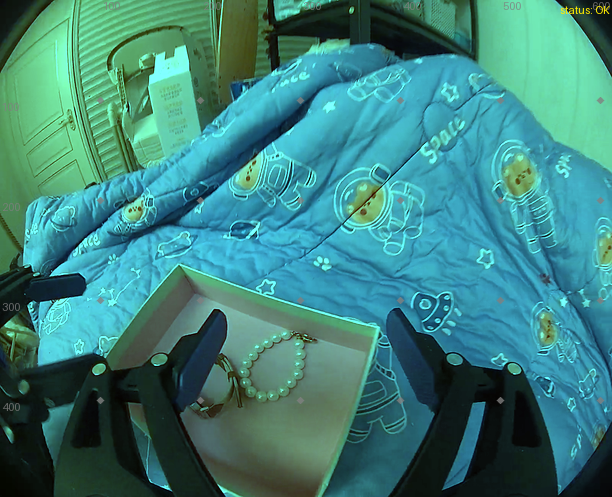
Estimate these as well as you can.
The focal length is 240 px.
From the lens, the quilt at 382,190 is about 240 mm away.
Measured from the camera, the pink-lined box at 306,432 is 142 mm away.
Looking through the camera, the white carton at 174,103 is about 420 mm away.
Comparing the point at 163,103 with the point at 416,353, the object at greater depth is the point at 163,103.
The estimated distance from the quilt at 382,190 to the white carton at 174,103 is 518 mm.
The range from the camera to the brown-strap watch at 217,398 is 161 mm.
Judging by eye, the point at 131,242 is 301 mm from the camera.
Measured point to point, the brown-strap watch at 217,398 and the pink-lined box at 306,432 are 80 mm apart.
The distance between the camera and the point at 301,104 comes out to 295 mm.
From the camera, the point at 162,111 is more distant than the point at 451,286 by 199 mm.
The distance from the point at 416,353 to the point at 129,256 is 366 mm.
